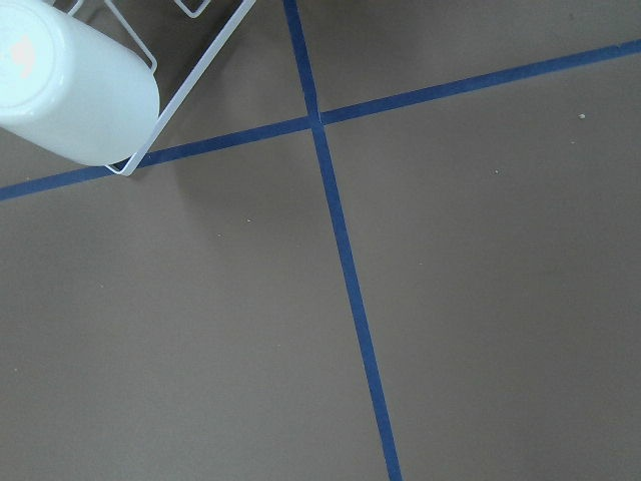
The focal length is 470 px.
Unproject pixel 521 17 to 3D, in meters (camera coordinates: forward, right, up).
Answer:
(0.348, 0.150, 0.169)

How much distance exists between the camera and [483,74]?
0.350m

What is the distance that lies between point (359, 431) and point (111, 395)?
0.640 feet

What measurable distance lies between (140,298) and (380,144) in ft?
0.718

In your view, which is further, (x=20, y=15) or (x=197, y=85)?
(x=197, y=85)

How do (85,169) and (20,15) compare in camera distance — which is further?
(85,169)

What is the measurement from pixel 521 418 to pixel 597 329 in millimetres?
89

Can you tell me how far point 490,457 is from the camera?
359 mm

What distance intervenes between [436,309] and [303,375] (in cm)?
11.4

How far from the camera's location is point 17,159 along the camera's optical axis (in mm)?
360

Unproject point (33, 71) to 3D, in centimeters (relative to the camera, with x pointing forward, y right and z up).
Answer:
(19.4, -12.1, 7.2)

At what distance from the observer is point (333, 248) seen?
35.7cm

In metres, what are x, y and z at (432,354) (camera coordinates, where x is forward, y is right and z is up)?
(0.358, 0.085, -0.085)

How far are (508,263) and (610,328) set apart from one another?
0.304 feet

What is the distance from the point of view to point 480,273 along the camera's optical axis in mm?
355

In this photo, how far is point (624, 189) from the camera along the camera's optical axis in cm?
35.0

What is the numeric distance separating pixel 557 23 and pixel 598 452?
1.076 feet

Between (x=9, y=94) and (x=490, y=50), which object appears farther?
(x=490, y=50)

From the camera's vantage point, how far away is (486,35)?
34.9 cm

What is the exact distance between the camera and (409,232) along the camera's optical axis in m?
0.355

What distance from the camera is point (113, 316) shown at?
363 millimetres
